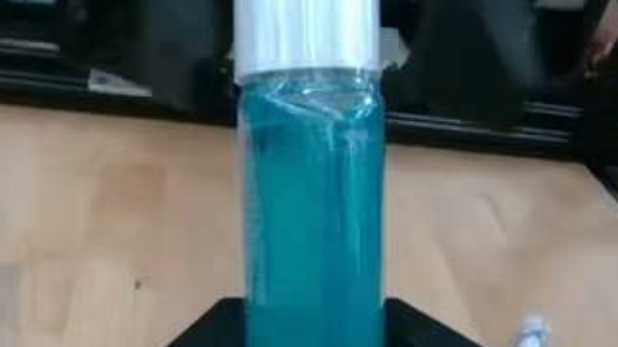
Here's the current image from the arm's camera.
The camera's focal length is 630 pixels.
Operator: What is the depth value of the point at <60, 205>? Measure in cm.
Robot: Approx. 38.6 cm.
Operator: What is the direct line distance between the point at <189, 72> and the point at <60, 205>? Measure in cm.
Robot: Approx. 32.4 cm.
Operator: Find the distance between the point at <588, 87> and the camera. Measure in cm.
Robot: Approx. 57.9 cm.
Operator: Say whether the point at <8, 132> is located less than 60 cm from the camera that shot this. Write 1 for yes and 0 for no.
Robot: 1
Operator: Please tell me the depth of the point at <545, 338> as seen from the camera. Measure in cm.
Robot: Approx. 37.7 cm.
